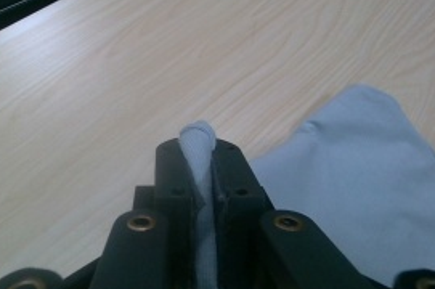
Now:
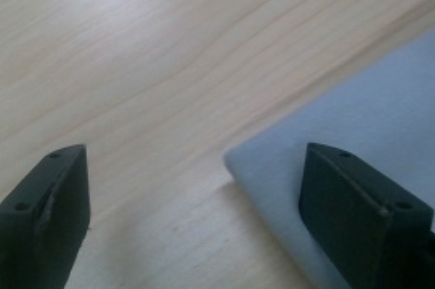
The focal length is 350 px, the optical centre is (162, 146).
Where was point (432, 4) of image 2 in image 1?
[249, 139]
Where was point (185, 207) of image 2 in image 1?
hidden
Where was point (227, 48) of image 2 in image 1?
[152, 171]
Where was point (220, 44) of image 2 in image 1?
[148, 168]
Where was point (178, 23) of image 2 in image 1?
[125, 156]
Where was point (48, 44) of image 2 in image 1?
[51, 174]
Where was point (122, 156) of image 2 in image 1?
[106, 238]
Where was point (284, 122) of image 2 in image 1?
hidden
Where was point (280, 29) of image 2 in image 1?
hidden
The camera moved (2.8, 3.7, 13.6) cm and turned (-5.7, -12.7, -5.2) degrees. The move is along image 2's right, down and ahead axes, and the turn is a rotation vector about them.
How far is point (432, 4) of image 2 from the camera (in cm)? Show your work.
Same point in image 1: (249, 139)
Lens distortion: small
Without the rotation = (249, 139) rotated by (5.7, 12.7, 5.2) degrees = (341, 114)
Parallax in y = 114 − 4 = 110 px
Pixels from centre = 114 − 146 = -32 px
Depth = (focal length × move down − pixels from centre × move ahead) / parallax = (350 × 3.7 − (-32) × 13.6) / 110 = (1295 − (-435.2)) / 110 = 1730.2 / 110 = 15.7 cm
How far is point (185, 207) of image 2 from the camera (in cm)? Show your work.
Same point in image 1: hidden, so can't triangulate
Depth ≈ 12.4 cm
